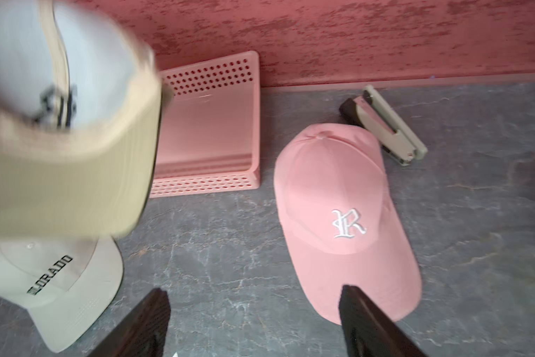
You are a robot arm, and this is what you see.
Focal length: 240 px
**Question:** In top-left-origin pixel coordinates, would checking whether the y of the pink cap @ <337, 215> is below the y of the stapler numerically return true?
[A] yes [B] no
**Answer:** B

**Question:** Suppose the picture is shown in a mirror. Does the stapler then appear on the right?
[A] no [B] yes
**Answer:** A

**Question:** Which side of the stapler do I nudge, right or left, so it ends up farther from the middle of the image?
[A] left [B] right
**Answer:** A

